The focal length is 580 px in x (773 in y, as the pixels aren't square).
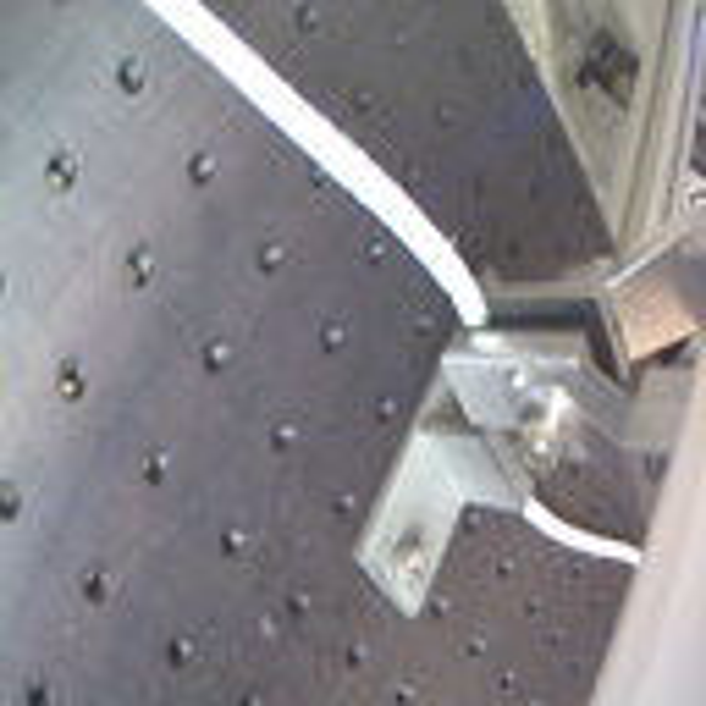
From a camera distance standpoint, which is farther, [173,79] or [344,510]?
[344,510]

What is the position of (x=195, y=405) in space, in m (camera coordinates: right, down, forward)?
(-0.038, 0.010, 0.139)

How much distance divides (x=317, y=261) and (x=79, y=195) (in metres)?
0.067

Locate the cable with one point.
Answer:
(306, 140)

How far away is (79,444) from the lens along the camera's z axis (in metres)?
0.122

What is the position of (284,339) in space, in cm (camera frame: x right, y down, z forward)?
(-1.7, -0.3, 15.5)

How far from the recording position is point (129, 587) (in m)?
0.127

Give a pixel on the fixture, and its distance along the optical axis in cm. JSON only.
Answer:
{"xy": [455, 471], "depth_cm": 18.1}

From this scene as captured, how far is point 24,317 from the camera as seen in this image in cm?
11.5

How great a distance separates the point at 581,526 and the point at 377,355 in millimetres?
136

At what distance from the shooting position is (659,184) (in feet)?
1.137

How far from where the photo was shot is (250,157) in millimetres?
150

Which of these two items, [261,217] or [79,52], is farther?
[261,217]

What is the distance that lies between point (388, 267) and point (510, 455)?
5.7 centimetres

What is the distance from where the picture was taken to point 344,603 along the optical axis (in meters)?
0.165

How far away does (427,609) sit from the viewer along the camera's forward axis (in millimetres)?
186

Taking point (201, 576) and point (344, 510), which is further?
point (344, 510)

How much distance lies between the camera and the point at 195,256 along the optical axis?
14.0 cm
